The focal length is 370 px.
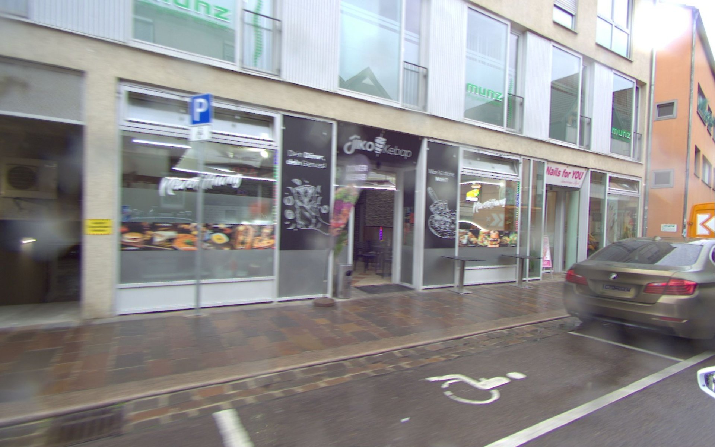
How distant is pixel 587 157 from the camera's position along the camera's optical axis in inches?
438

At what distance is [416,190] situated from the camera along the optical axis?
794 centimetres

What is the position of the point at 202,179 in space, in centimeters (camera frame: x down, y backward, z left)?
(-68, -558, 241)

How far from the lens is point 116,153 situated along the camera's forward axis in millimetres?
5046

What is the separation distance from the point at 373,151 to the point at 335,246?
1.97m

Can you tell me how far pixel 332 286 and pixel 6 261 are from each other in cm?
1094

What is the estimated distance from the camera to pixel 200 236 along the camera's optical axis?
5.62 metres

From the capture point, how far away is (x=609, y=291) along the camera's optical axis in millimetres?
5108

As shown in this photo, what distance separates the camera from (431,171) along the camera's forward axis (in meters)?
8.06

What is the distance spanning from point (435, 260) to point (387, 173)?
5.20 m

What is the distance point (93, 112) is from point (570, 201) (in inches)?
485

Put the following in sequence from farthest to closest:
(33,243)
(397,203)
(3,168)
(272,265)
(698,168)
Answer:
(698,168) > (33,243) > (3,168) > (397,203) > (272,265)

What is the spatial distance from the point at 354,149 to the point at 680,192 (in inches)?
631

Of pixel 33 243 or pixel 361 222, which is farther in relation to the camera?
pixel 33 243

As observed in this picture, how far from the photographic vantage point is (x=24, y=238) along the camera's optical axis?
41.6 ft

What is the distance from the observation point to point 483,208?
35.6 feet

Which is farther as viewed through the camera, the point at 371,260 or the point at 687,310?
the point at 371,260

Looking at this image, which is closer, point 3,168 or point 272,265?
point 272,265

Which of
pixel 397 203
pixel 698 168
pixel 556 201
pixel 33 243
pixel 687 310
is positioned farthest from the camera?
pixel 698 168

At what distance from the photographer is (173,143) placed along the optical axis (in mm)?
5348

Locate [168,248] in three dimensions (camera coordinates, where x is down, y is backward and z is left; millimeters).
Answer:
(314, -5436, 2846)

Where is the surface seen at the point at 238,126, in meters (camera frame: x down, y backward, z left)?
(-1.53, -5.88, 1.95)

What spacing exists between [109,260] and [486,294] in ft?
25.2
